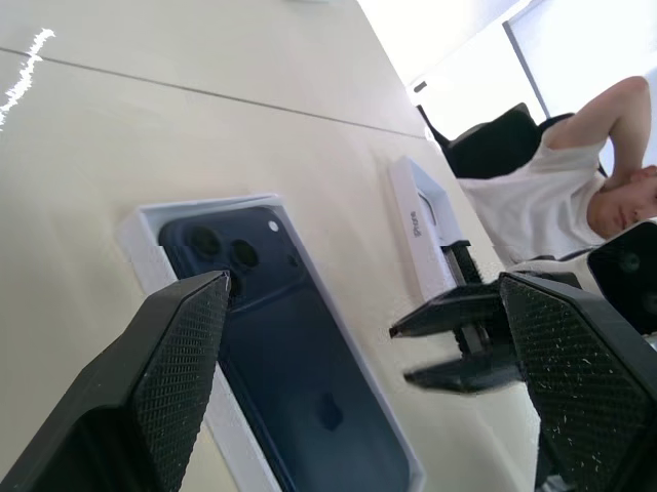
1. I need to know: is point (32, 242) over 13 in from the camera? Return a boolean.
False
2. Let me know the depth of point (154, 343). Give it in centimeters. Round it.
Around 6 cm.
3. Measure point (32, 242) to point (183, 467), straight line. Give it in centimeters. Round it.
It's about 12 cm.
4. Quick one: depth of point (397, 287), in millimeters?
343 mm from the camera.
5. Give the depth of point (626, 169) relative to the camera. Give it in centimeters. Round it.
Roughly 90 cm.
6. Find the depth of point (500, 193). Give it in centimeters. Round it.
Estimated at 96 cm.
